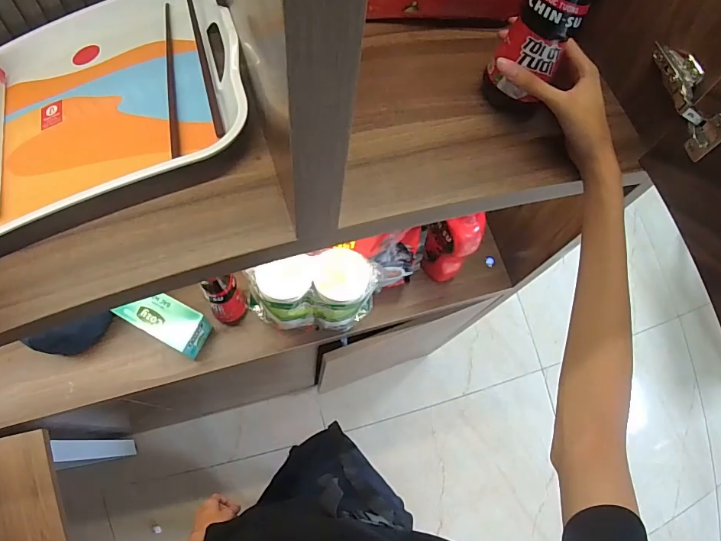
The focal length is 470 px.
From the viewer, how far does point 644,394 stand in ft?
5.20

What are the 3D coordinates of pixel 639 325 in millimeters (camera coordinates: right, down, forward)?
(1160, 178, 1676)

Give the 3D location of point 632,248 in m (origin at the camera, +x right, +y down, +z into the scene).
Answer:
(1.222, -0.141, 1.846)

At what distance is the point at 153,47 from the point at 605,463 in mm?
552

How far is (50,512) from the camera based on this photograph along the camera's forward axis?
1.948 ft

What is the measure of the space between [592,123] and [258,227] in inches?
11.69

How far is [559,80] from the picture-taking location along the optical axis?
37.9 cm

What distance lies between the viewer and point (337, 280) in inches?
23.20

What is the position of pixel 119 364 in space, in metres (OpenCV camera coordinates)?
(-0.409, 0.152, 0.712)

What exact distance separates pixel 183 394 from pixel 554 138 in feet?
3.82

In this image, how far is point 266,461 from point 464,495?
0.69 m

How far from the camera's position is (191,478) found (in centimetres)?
133.7

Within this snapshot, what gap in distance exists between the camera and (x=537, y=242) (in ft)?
2.42

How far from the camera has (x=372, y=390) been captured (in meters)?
1.51

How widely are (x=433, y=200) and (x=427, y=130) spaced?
0.07 meters

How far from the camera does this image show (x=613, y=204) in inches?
14.54

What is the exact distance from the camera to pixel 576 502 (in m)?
0.30

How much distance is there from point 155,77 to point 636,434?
1903 millimetres
